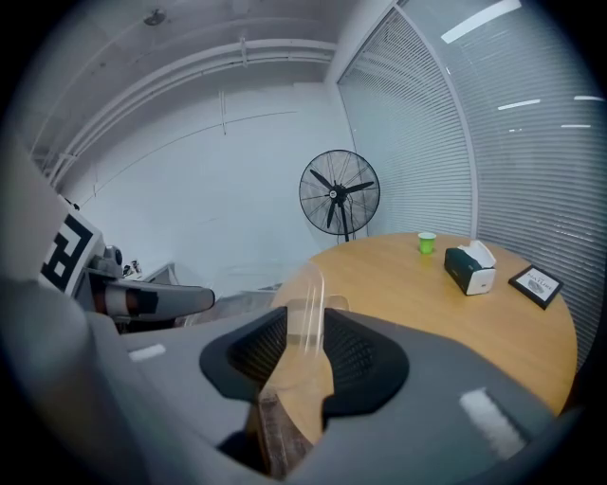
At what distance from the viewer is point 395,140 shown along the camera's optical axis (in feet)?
2.800

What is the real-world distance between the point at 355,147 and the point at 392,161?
0.554 m

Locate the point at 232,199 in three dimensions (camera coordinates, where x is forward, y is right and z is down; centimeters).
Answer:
(143.6, -79.2, -44.4)

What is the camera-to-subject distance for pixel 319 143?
1469mm

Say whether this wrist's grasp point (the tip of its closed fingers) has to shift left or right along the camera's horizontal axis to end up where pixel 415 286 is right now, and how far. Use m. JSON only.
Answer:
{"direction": "right", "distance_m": 0.326}

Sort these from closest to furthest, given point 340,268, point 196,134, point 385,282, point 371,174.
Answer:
point 385,282 → point 340,268 → point 371,174 → point 196,134

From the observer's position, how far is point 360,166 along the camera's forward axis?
3.426 feet

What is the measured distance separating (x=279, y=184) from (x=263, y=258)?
0.869 m

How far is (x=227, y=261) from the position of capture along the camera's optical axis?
1.563 meters

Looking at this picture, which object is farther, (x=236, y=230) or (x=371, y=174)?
(x=236, y=230)

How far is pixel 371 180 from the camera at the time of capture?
3.443 ft

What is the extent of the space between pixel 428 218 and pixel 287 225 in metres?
1.330

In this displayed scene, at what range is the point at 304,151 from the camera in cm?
147.0

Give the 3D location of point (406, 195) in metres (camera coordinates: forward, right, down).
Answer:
(0.941, 0.767, -0.340)

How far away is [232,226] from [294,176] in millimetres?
885

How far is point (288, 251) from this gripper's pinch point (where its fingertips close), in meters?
1.613

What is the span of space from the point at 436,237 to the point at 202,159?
2.120 metres

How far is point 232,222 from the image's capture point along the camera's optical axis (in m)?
1.488

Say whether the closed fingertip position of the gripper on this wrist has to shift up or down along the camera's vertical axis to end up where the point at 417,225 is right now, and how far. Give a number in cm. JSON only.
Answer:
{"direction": "up", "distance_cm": 15.8}

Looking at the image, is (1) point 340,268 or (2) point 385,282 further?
(1) point 340,268

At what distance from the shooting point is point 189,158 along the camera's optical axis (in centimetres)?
121.5

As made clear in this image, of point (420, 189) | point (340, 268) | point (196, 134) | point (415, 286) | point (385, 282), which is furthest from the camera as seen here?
point (196, 134)

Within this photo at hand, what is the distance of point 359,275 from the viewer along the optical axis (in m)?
0.483

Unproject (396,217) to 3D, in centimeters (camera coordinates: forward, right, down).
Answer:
(110.2, 77.8, -19.4)

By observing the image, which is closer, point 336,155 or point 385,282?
point 385,282

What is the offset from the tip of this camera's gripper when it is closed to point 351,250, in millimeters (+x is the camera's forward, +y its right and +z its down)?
(603, 239, 0)

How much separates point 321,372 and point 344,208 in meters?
1.300
